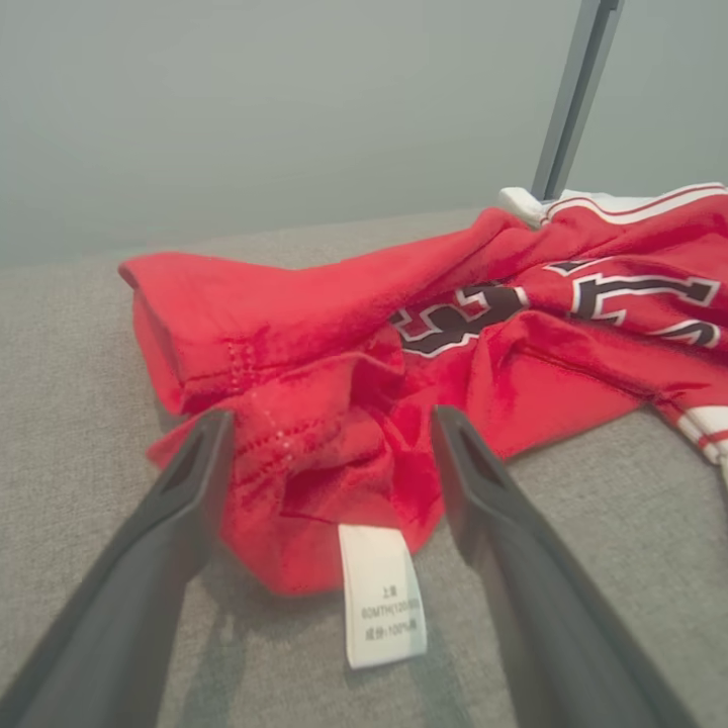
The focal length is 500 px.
How long is the small white rectangular care label located at 381,597 in reality?
[1] 0.074 m [2] 0.020 m [3] 0.031 m [4] 0.048 m
Answer: 3
For this image, determine the depth of the small white rectangular care label located at 381,597.
[1] 0.122 m [2] 0.080 m [3] 0.186 m [4] 0.285 m
Answer: 1
